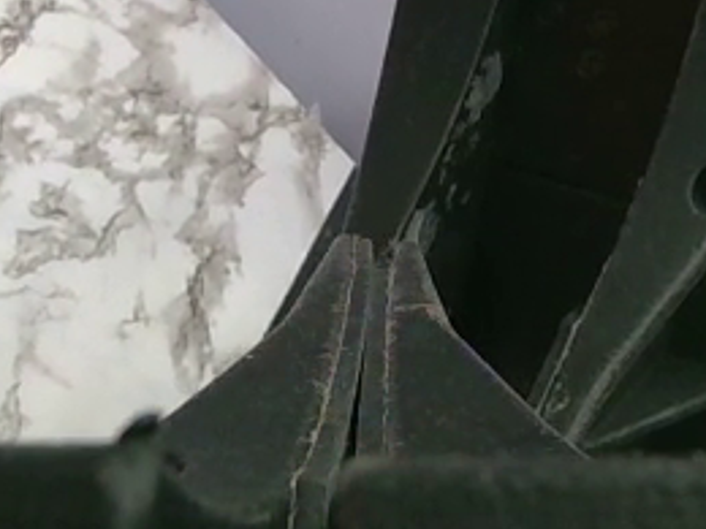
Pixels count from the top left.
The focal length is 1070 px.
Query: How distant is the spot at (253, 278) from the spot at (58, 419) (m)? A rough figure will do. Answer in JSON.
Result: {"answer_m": 0.17}
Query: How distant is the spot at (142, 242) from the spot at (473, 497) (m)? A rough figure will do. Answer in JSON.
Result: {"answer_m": 0.51}
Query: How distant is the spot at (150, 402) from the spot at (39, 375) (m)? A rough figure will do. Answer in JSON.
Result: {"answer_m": 0.06}
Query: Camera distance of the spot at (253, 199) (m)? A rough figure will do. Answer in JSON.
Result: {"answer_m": 0.63}
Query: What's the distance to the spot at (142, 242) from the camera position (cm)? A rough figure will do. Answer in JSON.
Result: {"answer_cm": 53}
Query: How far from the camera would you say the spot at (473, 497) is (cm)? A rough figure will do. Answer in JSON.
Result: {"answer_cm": 3}
